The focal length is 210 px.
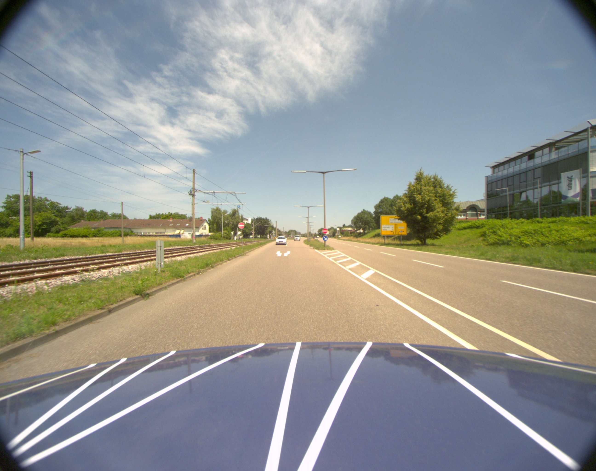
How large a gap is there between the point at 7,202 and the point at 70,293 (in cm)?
10308

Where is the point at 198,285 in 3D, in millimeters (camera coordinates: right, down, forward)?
(-3549, 1683, 7357)

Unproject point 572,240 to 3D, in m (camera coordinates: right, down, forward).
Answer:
(22.98, 0.25, 17.60)

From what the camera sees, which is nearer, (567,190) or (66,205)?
(567,190)

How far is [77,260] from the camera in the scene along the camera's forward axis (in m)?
11.4

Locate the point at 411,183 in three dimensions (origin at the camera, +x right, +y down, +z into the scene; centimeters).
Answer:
(1515, -739, 2830)

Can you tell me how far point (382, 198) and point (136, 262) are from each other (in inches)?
2382

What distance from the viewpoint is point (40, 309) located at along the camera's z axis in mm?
4312

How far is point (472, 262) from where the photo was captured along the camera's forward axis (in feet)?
37.9

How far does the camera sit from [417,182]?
27.5 meters

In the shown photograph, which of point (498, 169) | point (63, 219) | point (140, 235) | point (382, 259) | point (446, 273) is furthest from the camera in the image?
point (63, 219)

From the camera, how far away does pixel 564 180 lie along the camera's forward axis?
27294 mm

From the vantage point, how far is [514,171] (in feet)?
127

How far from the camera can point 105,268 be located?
9445 mm

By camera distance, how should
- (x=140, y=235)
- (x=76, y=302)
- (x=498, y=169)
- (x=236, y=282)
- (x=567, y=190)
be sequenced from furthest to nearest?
(x=140, y=235)
(x=498, y=169)
(x=567, y=190)
(x=236, y=282)
(x=76, y=302)

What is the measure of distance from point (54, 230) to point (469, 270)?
305 feet

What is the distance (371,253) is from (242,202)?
19.2 metres

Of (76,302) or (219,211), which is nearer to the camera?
(76,302)

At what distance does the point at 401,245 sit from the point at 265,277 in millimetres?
25355

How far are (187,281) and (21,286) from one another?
3.90 metres

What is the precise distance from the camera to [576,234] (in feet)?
59.2

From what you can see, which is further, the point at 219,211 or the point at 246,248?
the point at 219,211

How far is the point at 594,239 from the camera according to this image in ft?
54.9
